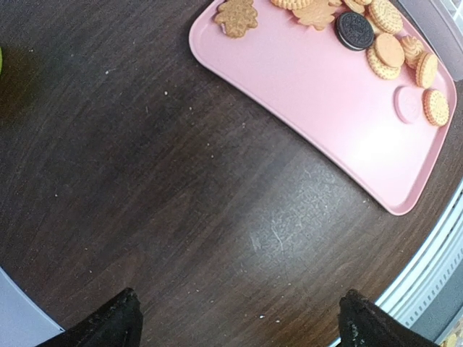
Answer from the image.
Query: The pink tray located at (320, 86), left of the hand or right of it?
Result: right
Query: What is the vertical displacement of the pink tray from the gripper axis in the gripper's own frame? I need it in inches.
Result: up 3.2
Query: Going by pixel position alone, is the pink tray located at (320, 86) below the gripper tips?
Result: No
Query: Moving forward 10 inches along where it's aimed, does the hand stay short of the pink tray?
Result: No
